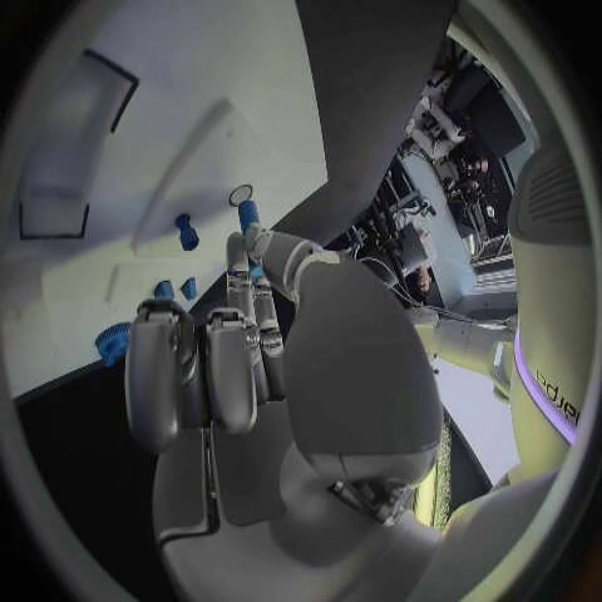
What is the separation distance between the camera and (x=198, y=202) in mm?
105

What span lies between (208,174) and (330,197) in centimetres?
22.2

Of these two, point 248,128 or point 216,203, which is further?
point 216,203

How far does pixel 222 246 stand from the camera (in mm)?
185

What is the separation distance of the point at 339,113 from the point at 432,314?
43.9cm

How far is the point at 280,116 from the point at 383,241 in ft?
1.790

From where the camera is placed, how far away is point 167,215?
0.303ft

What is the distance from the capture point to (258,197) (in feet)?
0.503

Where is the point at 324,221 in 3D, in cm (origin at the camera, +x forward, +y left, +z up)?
(36.4, -6.1, 14.2)

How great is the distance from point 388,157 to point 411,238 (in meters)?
1.296

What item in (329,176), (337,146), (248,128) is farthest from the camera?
(329,176)

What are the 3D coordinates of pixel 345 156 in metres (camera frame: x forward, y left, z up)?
(0.179, -0.061, 0.145)

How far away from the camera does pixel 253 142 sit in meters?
0.096

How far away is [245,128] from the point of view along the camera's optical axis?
0.083 meters

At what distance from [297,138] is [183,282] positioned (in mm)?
182

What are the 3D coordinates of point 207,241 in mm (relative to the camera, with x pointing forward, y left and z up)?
(154, 92, 48)

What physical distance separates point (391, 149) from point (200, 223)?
1.001 feet

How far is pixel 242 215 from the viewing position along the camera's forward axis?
0.402ft

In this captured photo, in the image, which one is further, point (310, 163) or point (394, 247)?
point (394, 247)

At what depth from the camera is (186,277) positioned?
0.178m

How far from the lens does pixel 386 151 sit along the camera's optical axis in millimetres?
216

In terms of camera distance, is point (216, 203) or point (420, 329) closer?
point (216, 203)

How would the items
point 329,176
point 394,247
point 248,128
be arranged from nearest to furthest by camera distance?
point 248,128
point 329,176
point 394,247
